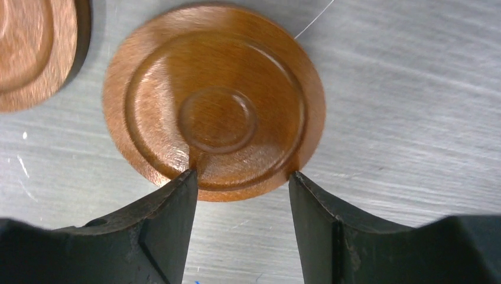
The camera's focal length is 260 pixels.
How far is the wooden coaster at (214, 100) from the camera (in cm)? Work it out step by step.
True size ≈ 11.0 cm
Edge pixels: (110, 65), (319, 138)
Apparent size = √((319 − 110)² + (138 − 65)²) = 221 px
Depth = focal length × true size / apparent size = 260 × 11.0 / 221 = 12.9 cm
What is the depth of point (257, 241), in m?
0.200
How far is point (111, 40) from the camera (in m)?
0.115
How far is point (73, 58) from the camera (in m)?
0.109
